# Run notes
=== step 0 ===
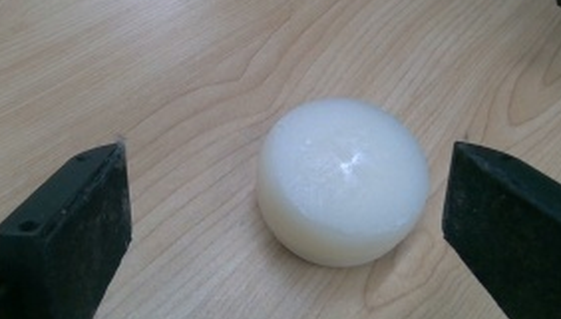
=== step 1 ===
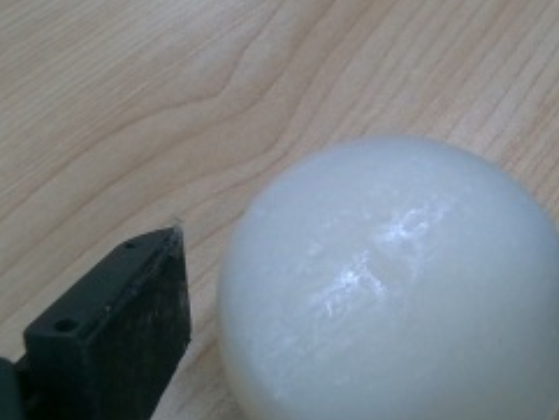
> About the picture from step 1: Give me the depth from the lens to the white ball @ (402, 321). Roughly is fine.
approx. 3 inches
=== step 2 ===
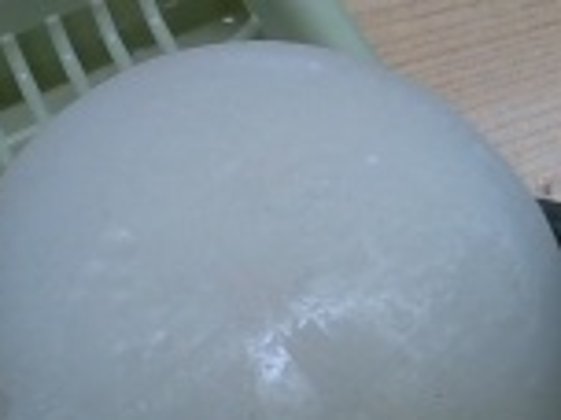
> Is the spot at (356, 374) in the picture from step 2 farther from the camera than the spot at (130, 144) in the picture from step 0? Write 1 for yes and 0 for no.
0
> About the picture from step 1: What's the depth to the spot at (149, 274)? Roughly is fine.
approx. 3 inches
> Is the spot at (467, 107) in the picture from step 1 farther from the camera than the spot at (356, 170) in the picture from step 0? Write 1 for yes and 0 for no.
0
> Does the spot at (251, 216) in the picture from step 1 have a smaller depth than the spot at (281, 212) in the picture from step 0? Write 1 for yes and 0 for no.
1
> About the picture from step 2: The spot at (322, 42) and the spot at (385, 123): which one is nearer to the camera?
the spot at (385, 123)
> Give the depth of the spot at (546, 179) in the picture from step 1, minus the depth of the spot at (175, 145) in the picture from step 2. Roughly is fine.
2 inches
